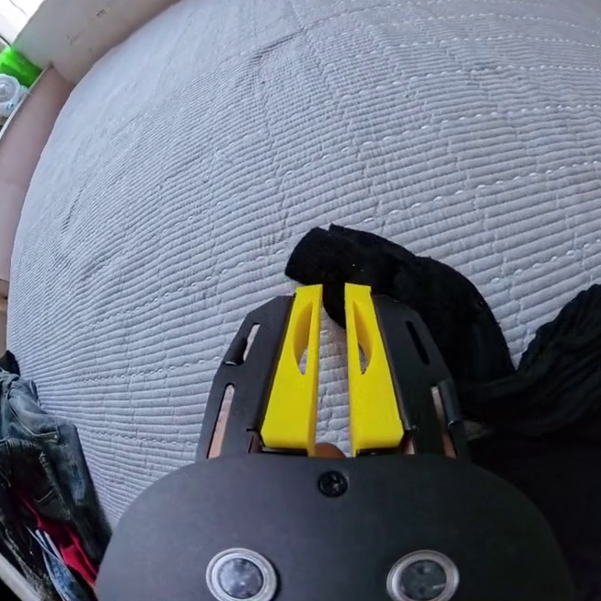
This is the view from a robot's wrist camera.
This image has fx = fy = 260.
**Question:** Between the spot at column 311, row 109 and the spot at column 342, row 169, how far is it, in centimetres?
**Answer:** 8.0 cm.

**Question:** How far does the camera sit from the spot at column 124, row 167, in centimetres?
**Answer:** 29.2 cm.

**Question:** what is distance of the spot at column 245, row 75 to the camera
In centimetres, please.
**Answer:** 23.8 cm.

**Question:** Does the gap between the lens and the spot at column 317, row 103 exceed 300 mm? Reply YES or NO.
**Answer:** NO.

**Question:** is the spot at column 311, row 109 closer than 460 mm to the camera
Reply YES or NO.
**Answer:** YES.

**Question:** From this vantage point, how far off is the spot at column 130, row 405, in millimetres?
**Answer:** 220 mm.

